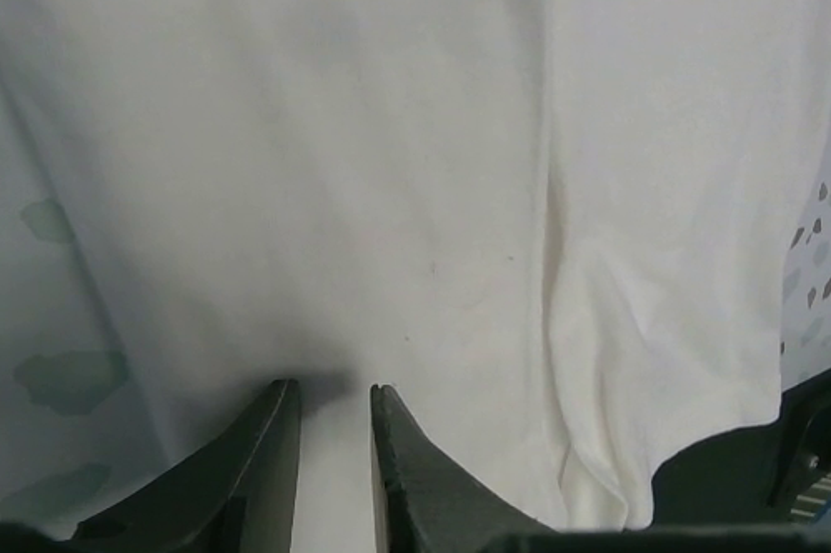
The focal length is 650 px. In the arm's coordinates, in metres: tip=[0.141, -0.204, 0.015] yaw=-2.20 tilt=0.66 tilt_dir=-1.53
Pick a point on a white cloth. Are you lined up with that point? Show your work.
White cloth: pixel (282, 85)
Where the gripper would land if lowered straight down: (312, 373)
Error right in the image: about -0.005 m
Error up in the image: about 0.067 m
Image right, in the arm's axes = (cos(yaw), sin(yaw)) = (cos(-2.20), sin(-2.20)) = (-0.589, -0.808)
Image up, in the arm's axes = (-sin(yaw), cos(yaw)) = (0.808, -0.589)
Move = error right * image right + error up * image up = -0.005 * (-0.589, -0.808) + 0.067 * (0.808, -0.589) = (0.057, -0.035) m
Goal = tip + move = (0.141, -0.204) + (0.057, -0.035) = (0.198, -0.239) m
Length of the move = sqrt(0.057^2 + (-0.035)^2) = 0.067 m
Lined up (within 0.02 m)? 0.067 >= 0.02, so no
